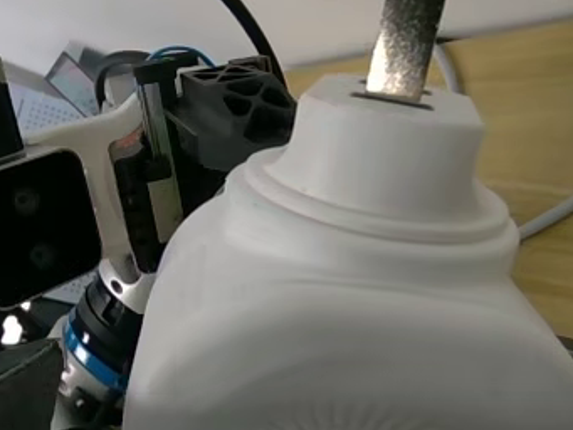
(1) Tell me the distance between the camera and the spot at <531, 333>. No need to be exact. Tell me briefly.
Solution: Maybe 76 mm.
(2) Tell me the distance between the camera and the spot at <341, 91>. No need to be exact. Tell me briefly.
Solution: Maybe 83 mm.
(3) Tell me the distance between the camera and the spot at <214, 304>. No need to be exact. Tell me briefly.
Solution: Maybe 74 mm.
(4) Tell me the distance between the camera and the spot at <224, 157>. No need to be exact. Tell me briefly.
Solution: Maybe 184 mm.
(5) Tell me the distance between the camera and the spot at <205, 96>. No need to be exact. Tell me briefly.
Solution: Maybe 192 mm.
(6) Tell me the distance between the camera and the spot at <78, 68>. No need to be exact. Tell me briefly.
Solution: Maybe 899 mm.
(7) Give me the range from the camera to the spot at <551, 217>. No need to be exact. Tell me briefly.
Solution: The camera is 356 mm from the spot at <551, 217>.
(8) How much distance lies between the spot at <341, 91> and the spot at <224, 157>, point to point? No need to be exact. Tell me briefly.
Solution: Around 104 mm, point to point.
